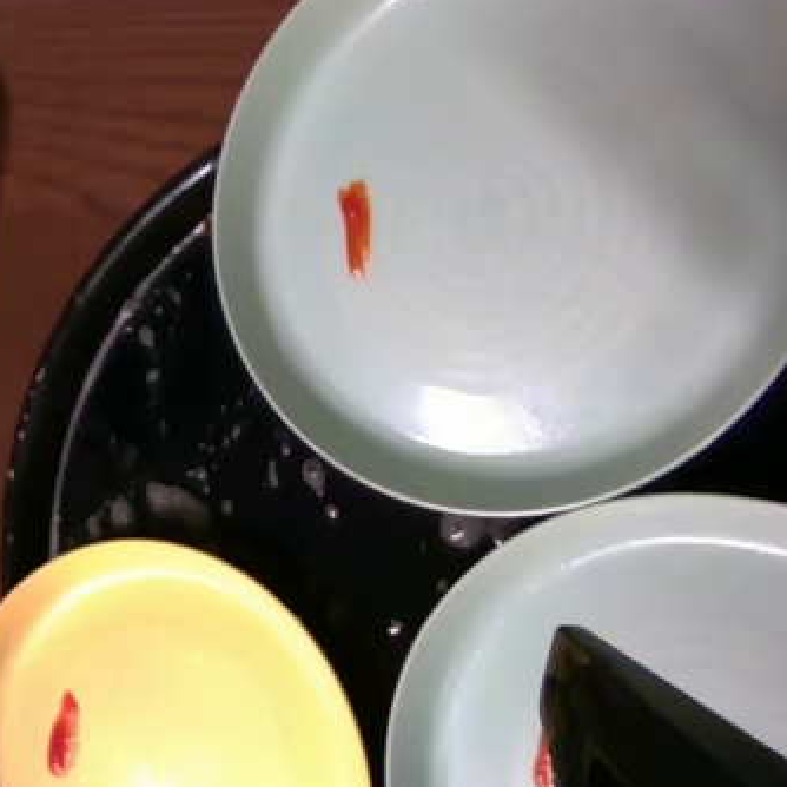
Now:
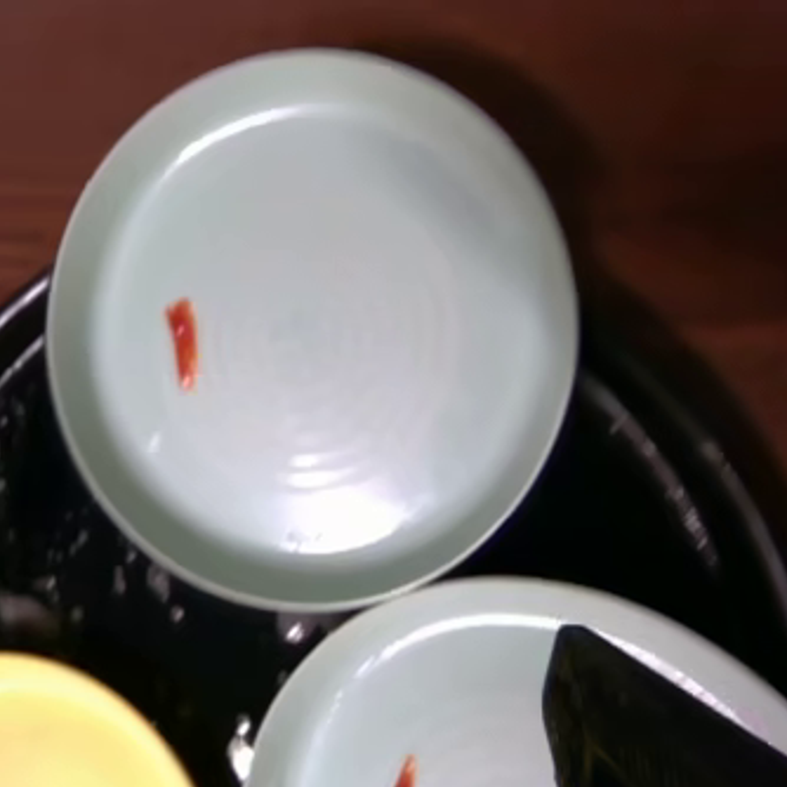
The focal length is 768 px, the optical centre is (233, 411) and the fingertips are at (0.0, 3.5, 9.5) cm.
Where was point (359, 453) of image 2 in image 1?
[545, 353]
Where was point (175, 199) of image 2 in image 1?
[359, 66]
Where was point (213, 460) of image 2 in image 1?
[379, 352]
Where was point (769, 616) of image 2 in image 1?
out of view
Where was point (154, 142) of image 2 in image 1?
out of view
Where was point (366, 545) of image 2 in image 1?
[546, 453]
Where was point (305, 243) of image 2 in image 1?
[503, 115]
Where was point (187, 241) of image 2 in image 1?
[368, 115]
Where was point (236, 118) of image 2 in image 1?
out of view
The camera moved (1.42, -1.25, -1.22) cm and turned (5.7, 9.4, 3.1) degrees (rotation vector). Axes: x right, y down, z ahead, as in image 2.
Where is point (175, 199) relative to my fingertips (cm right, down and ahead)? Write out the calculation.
In image 1: (359, 66)
Lens distortion: small
Corrected for the turn = (359, 66) rotated by (-5.7, -9.4, -3.1) degrees = (214, 155)
Parallax in y = 155 - 199 = -44 px
Pixels from centre = 155 - 411 = -256 px
Depth = (focal length * move down - pixels from centre * move ahead) / parallax = (768 * (-1.25) - (-256) * (-1.22)) / (-44) = (-960 - 312.32) / (-44) = -1272.32 / (-44) = 28.9 cm
Right of the camera = (x - centre x) * depth / focal length = (175 - 233) * 28.9 / 768 = -2.2 cm
Down from the camera = (y - centre y) * depth / focal length = (199 - 411) * 28.9 / 768 = -8.0 cm
Offset = (right, down, depth) - fingertips = (-2.2, -8.0, 28.9) - (0.0, 3.5, 9.5) = (-2.2, -11.5, 19.4) cm
If I closed now, would that point be between the fingertips? no
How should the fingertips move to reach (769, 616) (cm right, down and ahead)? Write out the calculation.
In image 1: out of view, so can't triangulate
Estimated depth ≈ 21.9 cm
Right of the camera ≈ 15.5 cm
Down from the camera ≈ 5.9 cm
Offset = (right, down, depth) - fingertips = (15.5, 5.9, 21.9) - (0.0, 3.5, 9.5) = (15.5, 2.4, 12.4) cm
If I closed now, would that point be between the fingertips? no
